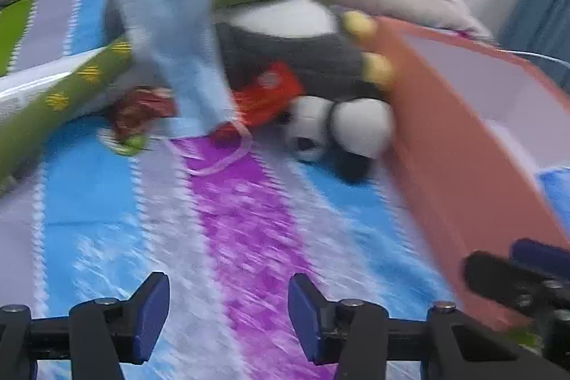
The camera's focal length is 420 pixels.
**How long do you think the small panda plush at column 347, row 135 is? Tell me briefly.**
Somewhere around 10.2 cm.

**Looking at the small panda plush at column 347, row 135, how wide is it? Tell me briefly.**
7.2 cm

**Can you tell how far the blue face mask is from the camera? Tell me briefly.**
Close to 34.2 cm.

